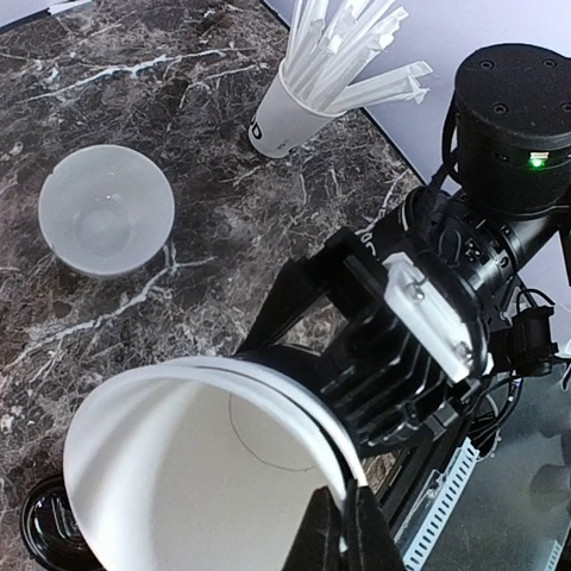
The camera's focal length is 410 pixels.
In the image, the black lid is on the left.
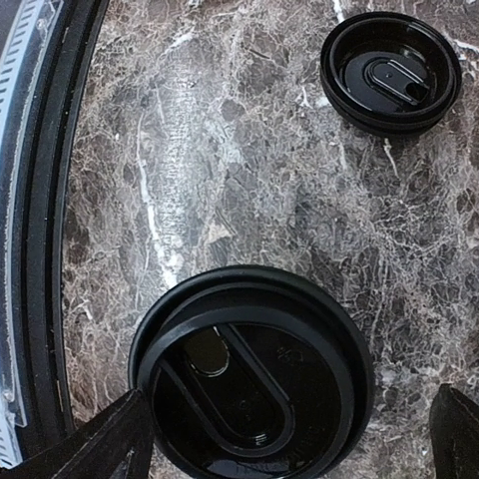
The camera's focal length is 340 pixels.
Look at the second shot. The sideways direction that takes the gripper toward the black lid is right.
